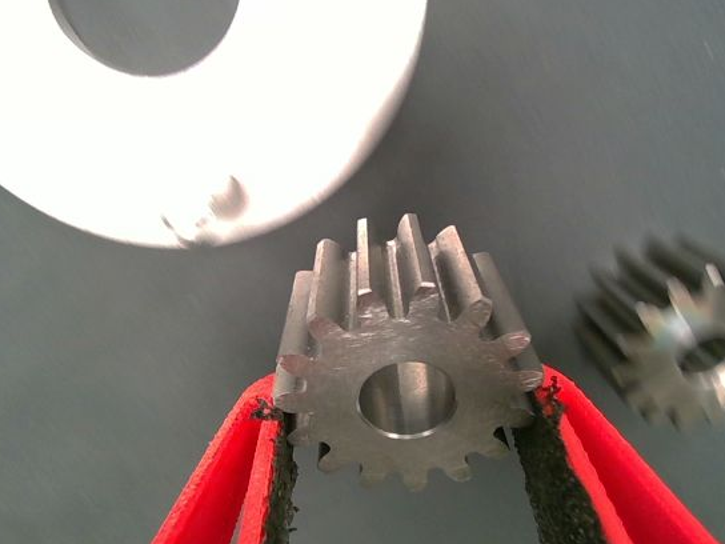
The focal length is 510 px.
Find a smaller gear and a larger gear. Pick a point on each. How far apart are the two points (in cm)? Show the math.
Smaller gear: at (677, 327), depth ≈ 14.0 cm
Larger gear: at (440, 395), depth ≈ 8.4 cm
Gap in the image plane ≈ 7.5 cm
Depth gap = 14.0 − 8.4 = 5.6 cm
Straight-line distance = √(gap in the image plane² + depth gap²) = √(7.5² + 5.6²) = 9.4 cm
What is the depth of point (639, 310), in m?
0.140
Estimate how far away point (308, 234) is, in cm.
15.3
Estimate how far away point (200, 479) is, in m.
0.067
